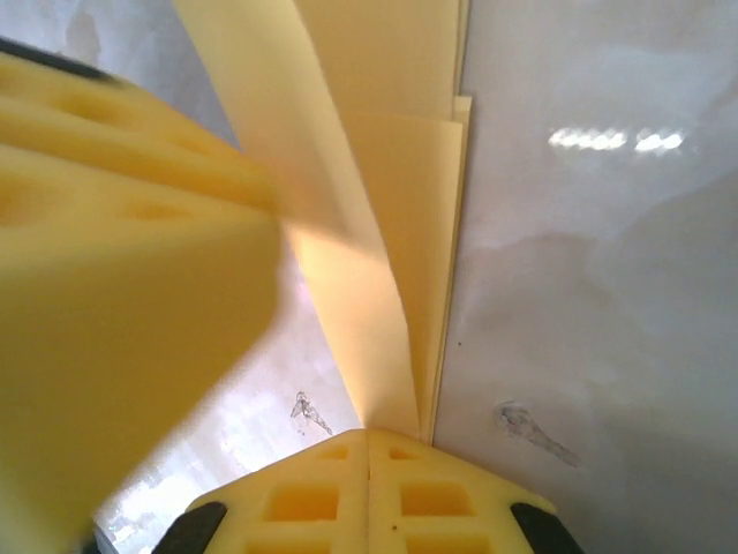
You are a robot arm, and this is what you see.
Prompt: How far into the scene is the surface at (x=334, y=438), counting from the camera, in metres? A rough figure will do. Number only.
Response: 0.08

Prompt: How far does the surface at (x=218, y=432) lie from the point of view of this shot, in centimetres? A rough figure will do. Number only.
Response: 14

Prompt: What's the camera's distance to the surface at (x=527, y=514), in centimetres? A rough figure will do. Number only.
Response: 6

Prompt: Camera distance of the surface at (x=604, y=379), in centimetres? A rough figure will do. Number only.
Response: 6

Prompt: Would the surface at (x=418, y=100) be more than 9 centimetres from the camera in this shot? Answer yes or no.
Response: No

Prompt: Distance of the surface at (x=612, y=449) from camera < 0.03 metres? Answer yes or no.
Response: No

